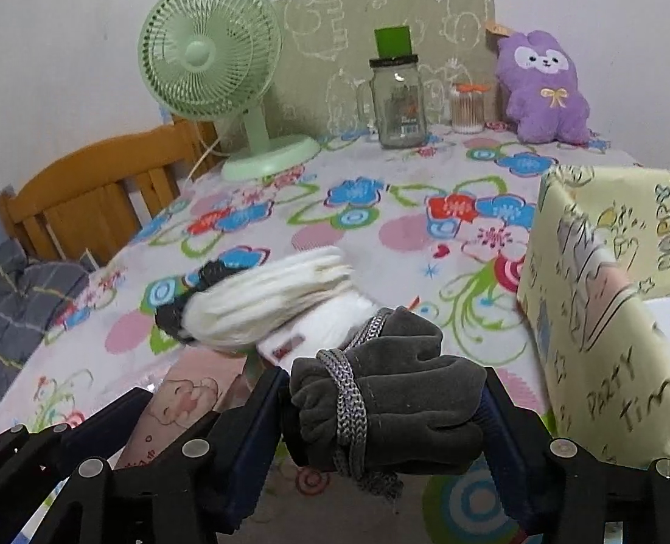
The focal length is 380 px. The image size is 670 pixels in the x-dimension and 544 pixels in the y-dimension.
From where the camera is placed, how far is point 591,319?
10.5 centimetres

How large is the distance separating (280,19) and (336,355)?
676mm

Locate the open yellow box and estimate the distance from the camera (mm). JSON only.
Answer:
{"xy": [596, 301], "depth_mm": 103}

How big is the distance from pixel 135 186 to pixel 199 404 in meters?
0.841

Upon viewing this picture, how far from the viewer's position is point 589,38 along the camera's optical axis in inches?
18.18

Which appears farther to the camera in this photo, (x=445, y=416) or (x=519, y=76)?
(x=519, y=76)

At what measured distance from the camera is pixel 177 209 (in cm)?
52.9

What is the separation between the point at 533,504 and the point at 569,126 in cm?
55.6

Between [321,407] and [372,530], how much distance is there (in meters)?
0.088

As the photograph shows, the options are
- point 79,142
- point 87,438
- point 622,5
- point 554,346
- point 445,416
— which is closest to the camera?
point 445,416

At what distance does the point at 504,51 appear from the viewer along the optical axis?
483mm

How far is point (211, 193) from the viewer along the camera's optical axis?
54.7cm

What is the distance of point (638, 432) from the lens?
70 mm

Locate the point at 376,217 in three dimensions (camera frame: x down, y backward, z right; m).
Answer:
(-0.053, -0.364, 0.041)

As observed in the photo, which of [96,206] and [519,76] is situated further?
[96,206]

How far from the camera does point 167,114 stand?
0.693m

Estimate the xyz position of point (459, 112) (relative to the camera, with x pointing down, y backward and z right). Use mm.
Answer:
(-260, -545, 196)

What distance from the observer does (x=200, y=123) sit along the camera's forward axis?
66.2cm
